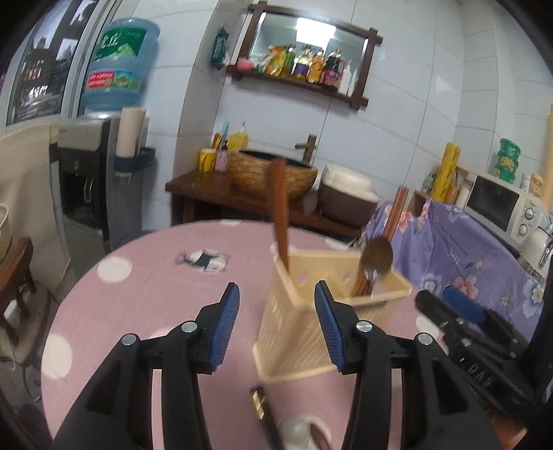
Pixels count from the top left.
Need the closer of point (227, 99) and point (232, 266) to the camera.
point (232, 266)
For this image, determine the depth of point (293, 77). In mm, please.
about 848 mm
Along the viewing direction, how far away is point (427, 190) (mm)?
about 1050 mm
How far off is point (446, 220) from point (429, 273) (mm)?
about 282 mm
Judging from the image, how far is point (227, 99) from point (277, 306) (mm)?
about 1152 mm
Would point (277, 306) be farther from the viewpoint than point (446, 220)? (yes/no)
no
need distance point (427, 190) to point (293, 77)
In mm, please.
about 1011 mm
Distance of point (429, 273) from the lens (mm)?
about 816 mm
